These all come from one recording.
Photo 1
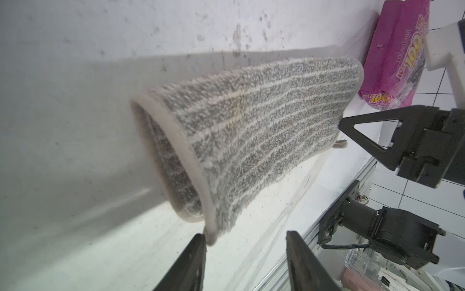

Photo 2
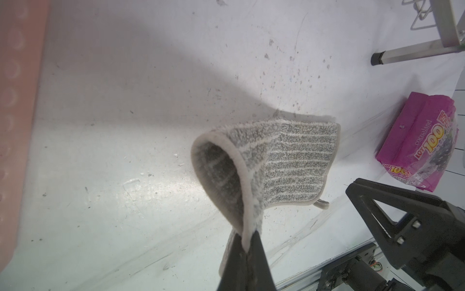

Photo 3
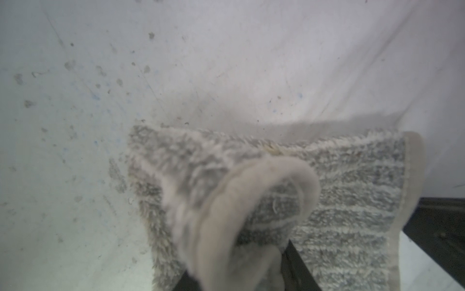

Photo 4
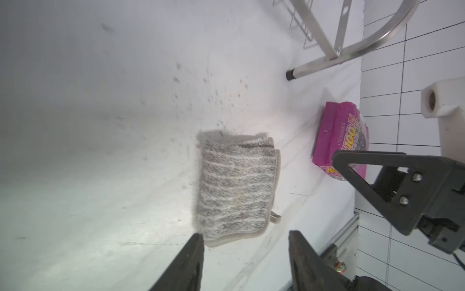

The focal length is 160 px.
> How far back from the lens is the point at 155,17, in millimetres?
around 146 millimeters
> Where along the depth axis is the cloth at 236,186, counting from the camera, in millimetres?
around 205 millimeters
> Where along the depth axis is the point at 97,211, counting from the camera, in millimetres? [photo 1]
around 89 millimeters
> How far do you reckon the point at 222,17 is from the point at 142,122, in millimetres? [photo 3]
around 64 millimeters
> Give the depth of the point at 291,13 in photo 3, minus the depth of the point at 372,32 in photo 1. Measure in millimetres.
-195 millimeters
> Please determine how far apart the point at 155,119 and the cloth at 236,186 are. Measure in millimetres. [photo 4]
around 117 millimeters
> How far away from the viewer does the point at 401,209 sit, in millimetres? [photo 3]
around 92 millimeters
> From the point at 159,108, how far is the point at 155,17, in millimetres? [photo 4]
around 76 millimeters
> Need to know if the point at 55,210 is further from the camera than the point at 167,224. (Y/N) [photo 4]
N
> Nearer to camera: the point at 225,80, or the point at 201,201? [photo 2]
the point at 225,80
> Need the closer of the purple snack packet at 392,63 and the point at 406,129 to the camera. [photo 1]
the point at 406,129
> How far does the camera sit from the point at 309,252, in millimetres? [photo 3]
around 95 millimeters
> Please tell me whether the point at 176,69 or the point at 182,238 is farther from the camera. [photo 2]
the point at 182,238
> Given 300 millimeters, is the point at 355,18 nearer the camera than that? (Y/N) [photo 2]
Y
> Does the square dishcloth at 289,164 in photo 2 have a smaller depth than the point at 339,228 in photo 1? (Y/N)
Y
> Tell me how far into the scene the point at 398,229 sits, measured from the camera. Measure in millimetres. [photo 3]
around 94 millimeters
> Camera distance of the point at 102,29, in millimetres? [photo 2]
around 108 millimeters
